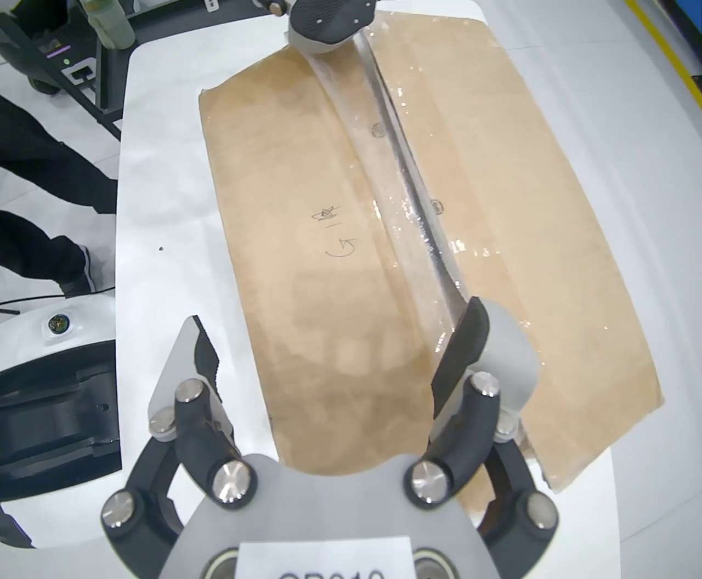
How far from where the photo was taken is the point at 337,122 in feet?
0.576

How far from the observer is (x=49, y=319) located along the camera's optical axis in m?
0.570

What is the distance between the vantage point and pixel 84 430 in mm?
552

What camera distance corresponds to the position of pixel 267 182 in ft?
0.587

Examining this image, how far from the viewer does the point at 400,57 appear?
17.4cm

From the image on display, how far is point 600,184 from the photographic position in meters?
1.026

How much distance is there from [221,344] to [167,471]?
27.4cm

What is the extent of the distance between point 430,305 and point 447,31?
21.7 centimetres

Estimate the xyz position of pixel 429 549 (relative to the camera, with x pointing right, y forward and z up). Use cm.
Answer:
(1.8, 5.0, -5.1)

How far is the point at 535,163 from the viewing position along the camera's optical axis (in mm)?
172

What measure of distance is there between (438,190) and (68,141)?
1.699 metres

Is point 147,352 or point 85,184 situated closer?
point 147,352

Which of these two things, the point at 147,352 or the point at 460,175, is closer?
the point at 460,175

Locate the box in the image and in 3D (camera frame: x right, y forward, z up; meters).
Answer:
(307, 285), at (-0.021, 0.164, 0.002)

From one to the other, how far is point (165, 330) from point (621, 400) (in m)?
0.431

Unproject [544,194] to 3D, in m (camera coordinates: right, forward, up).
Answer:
(0.135, 0.167, 0.063)

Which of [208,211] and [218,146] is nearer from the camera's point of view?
[218,146]

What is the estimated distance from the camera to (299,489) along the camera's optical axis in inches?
2.24
